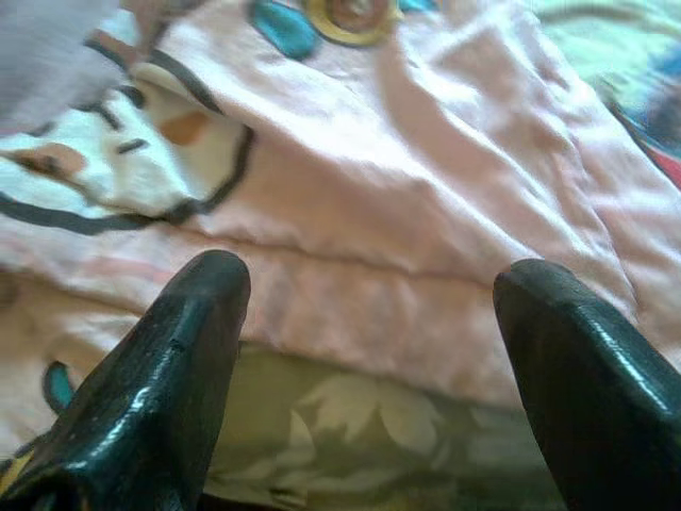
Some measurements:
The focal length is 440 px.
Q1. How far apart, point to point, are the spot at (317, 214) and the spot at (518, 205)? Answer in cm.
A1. 10.8 cm.

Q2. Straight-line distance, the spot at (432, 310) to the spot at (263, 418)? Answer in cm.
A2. 10.9 cm.

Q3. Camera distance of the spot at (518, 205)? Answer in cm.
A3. 22.8 cm.

